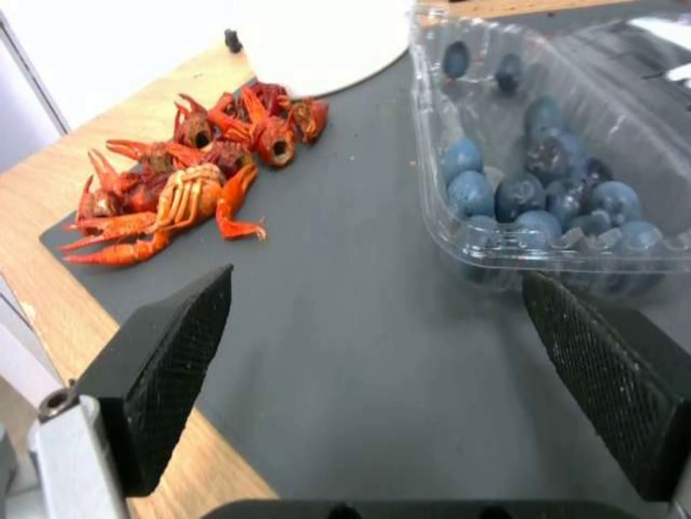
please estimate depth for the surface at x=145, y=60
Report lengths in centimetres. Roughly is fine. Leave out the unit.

102

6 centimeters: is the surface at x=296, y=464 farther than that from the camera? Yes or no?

yes

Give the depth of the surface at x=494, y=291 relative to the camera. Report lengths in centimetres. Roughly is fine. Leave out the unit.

15

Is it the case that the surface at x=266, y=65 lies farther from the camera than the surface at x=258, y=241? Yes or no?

yes

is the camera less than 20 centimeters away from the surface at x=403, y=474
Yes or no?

yes

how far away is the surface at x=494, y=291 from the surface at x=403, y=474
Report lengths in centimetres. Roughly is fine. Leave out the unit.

7

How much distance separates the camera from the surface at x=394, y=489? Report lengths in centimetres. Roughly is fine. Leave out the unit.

12

